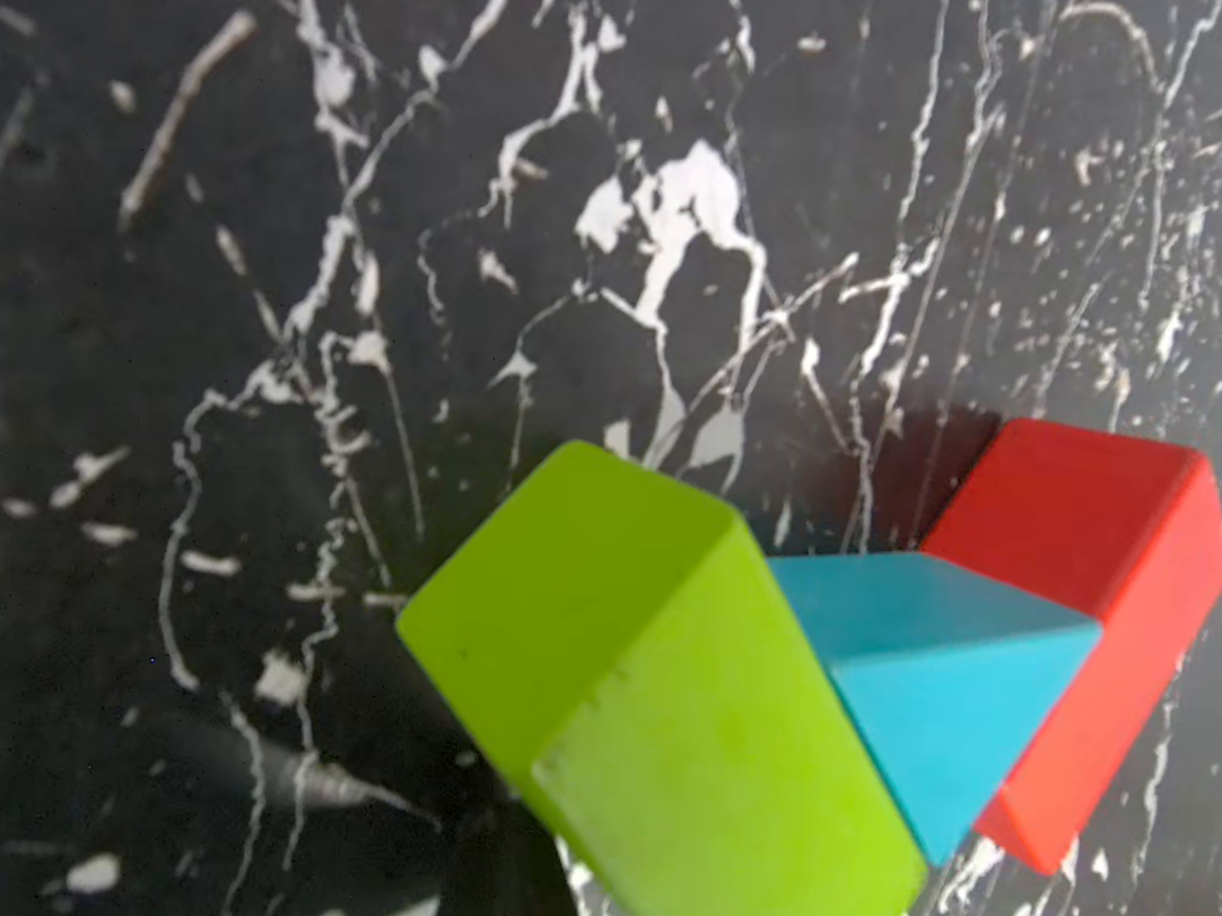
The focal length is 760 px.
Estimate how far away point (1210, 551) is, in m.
0.11
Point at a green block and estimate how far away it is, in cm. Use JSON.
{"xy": [602, 634], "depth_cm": 6.7}
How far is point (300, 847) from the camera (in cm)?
8.4
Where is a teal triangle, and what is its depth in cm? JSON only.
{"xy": [949, 657], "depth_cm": 8.5}
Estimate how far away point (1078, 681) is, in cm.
10.1
